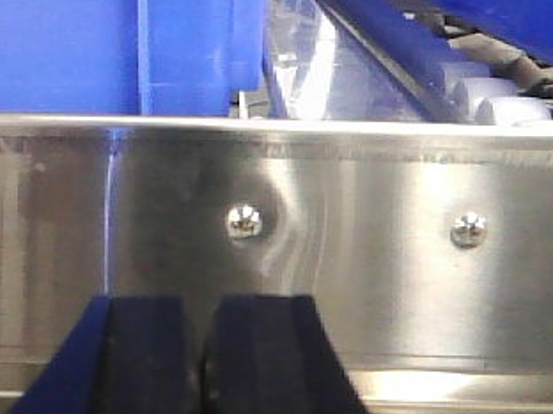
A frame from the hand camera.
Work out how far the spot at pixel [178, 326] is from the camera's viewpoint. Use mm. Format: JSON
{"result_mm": 105}
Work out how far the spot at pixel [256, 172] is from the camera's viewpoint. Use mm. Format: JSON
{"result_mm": 241}
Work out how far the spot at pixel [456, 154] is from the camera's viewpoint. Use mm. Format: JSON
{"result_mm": 223}
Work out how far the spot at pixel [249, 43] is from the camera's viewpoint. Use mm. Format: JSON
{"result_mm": 264}
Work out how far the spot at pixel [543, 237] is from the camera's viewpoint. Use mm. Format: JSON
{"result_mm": 247}
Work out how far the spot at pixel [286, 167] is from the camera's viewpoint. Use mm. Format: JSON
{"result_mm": 238}
